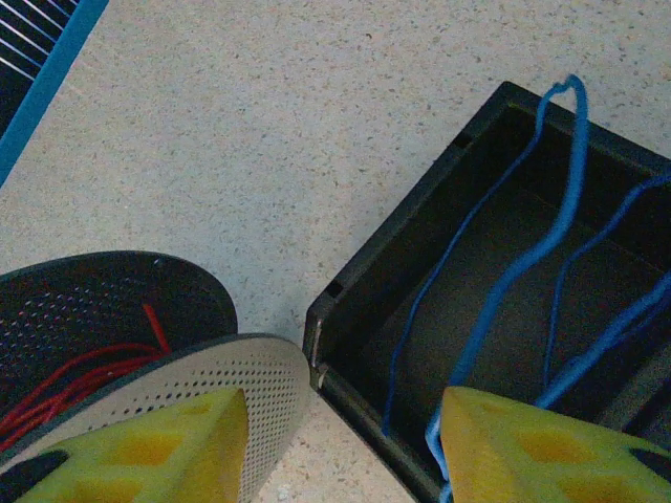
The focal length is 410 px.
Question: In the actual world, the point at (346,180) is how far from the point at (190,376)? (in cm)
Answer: around 19.3 cm

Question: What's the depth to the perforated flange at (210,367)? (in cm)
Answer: around 14.2 cm

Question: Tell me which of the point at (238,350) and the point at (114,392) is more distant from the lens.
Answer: the point at (238,350)

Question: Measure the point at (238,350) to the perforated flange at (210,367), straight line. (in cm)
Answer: around 1.3 cm

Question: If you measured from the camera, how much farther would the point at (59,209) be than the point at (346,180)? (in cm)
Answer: around 11.4 cm

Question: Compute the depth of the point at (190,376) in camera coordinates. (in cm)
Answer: around 13.5 cm

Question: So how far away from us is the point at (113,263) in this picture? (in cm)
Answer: around 16.8 cm

